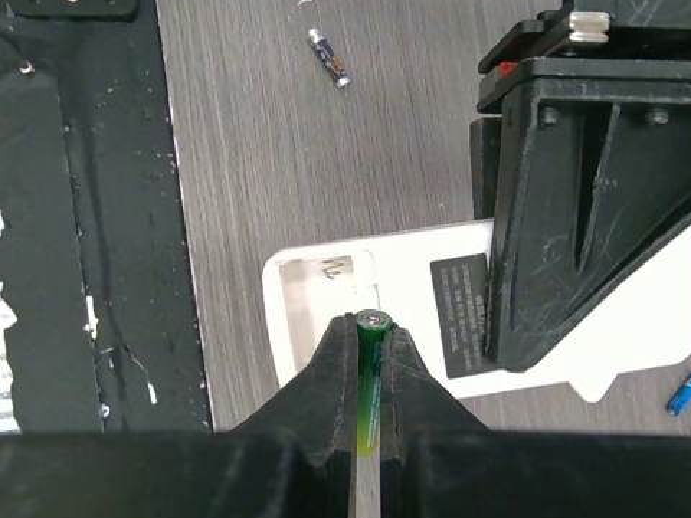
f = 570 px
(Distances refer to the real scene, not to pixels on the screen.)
How far does the spot at pixel (619, 151) sit from the spot at pixel (628, 229)? Answer in a sentence. The straight-line distance between the spot at pixel (628, 229) and the spot at pixel (619, 151) is 0.9 inches.
How far is the spot at pixel (547, 52) to the spot at pixel (218, 403)? Answer in a sentence. The real-world distance between the spot at pixel (547, 52) and the spot at pixel (218, 403) is approximately 11.4 inches.
What's the camera depth reading for the spot at pixel (628, 229)? Answer in a sentence. The spot at pixel (628, 229) lies at roughly 6.0 inches from the camera.
depth of the spot at pixel (33, 360) relative to the spot at pixel (547, 52), how much more
Answer in a sentence. The camera's distance to the spot at pixel (33, 360) is greater than its distance to the spot at pixel (547, 52) by 7.5 inches.
Depth of the spot at pixel (64, 98) from the viewer? Answer in a sentence. From the viewpoint of this photo, the spot at pixel (64, 98) is 13.5 inches away.
How far into the scene is the spot at pixel (340, 22), counting from the camera? Answer in a sentence. The camera is separated from the spot at pixel (340, 22) by 15.3 inches.
how far away is the spot at pixel (619, 151) from the camera in this shot
Answer in a sentence. The distance between the lens and the spot at pixel (619, 151) is 5.8 inches.
What's the distance from my viewpoint to the spot at pixel (218, 403)? Answer in a sentence. The camera is separated from the spot at pixel (218, 403) by 14.0 inches.
